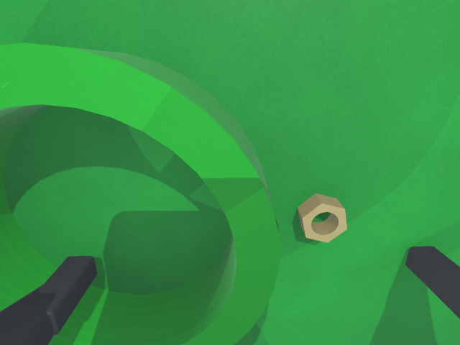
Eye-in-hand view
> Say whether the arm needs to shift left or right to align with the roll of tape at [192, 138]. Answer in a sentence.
I'm going with left.
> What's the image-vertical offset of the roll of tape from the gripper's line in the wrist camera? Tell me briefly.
5 cm up relative to the gripper axis.
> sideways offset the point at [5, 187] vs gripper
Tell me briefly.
From here, 8 cm left.
